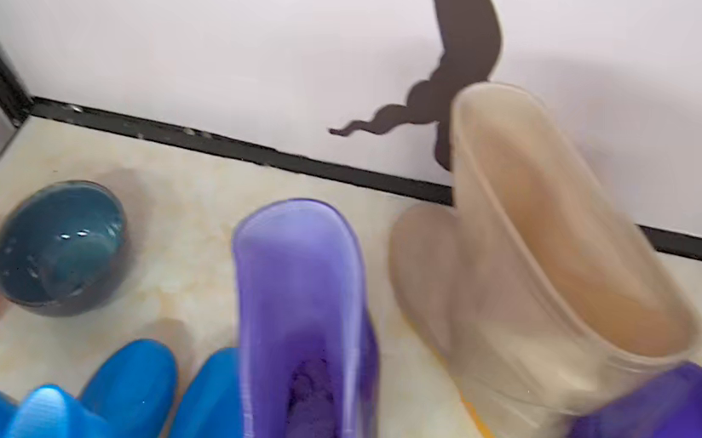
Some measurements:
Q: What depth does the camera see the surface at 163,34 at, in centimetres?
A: It's 62.4 centimetres away.
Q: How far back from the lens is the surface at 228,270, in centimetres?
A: The depth is 59.3 centimetres.
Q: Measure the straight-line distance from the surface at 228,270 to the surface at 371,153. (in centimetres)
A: It comes to 20.3 centimetres.
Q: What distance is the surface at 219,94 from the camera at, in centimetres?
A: It's 66.8 centimetres away.
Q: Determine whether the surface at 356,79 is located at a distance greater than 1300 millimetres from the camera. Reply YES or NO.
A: NO
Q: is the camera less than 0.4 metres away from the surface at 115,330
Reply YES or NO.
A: NO
